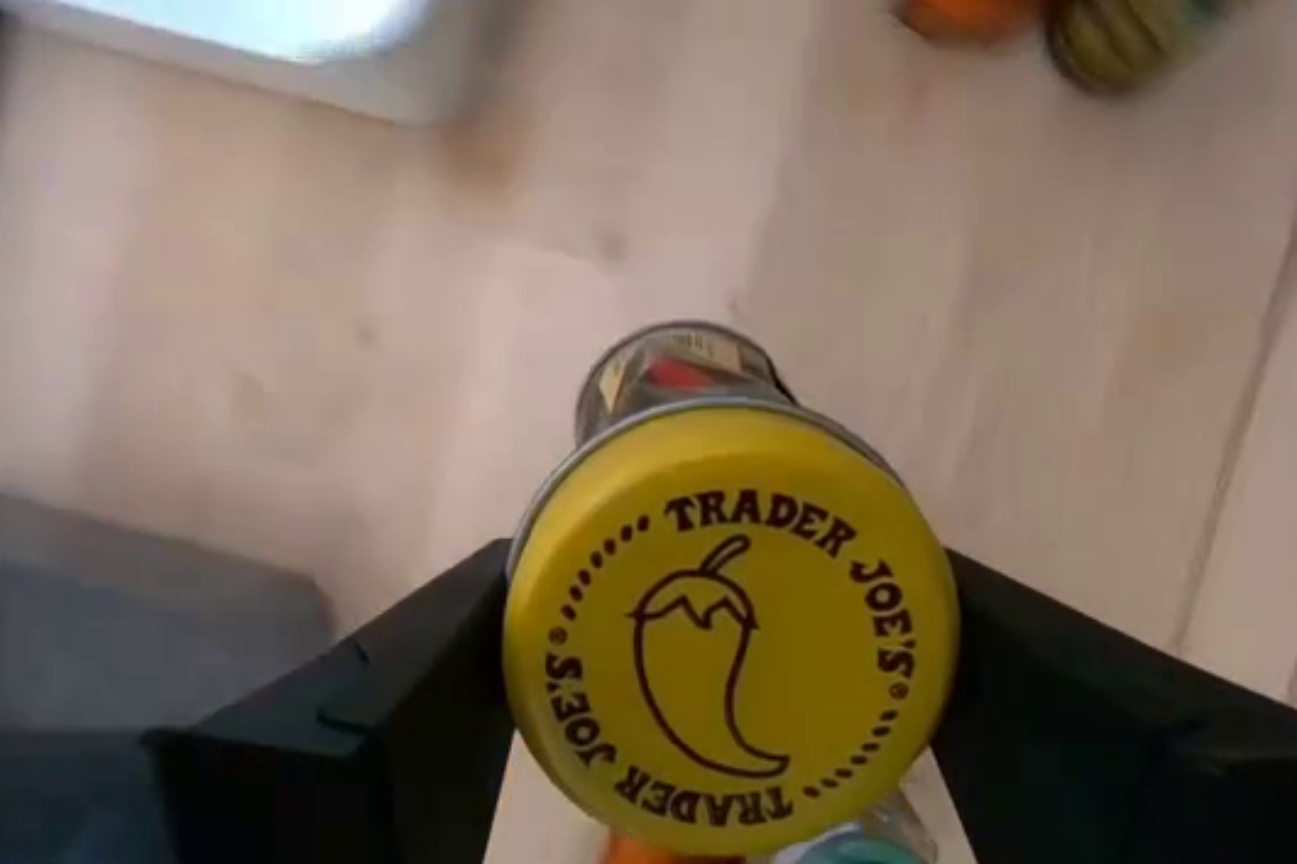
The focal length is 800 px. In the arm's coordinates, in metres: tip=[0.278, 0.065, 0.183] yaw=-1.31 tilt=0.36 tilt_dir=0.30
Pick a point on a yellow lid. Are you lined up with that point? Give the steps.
Yellow lid: pixel (728, 622)
Going straight down, the gripper lands at: (708, 587)
Gap right in the picture ≈ -0.001 m
Gap up in the picture ≈ 0.001 m
Picture right, in the arm's axes = (cos(yaw), sin(yaw)) = (cos(-1.31), sin(-1.31)) = (0.258, -0.966)
Picture up, in the arm's axes = (-sin(yaw), cos(yaw)) = (0.966, 0.258)
Move = gap right × picture right + gap up × picture up = -0.001 × (0.258, -0.966) + 0.001 × (0.966, 0.258) = (0.001, 0.001) m
New position = tip + move = (0.278, 0.065) + (0.001, 0.001) = (0.279, 0.066) m
Length of the move = √(0.001² + 0.001²) = 0.001 m
Lined up (within 0.02 m)? 0.001 < 0.02, so yes
